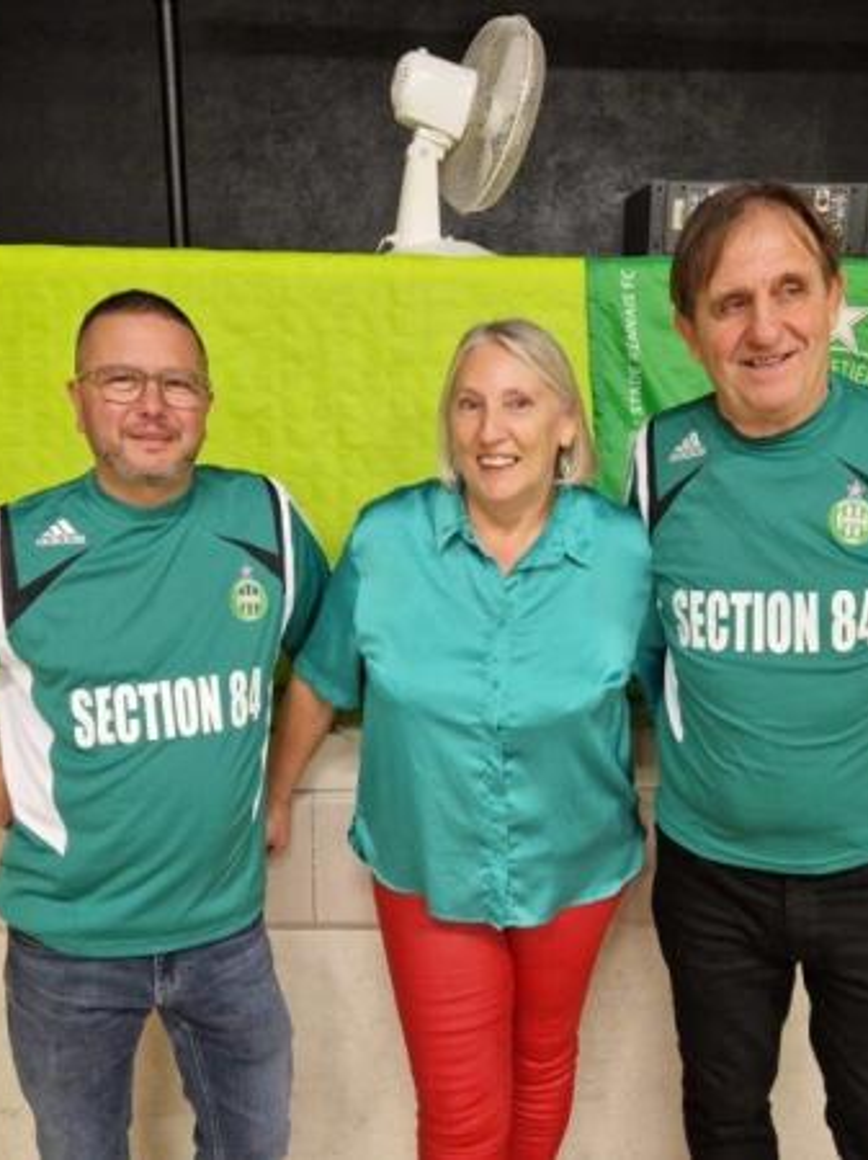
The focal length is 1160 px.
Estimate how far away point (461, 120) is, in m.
1.894
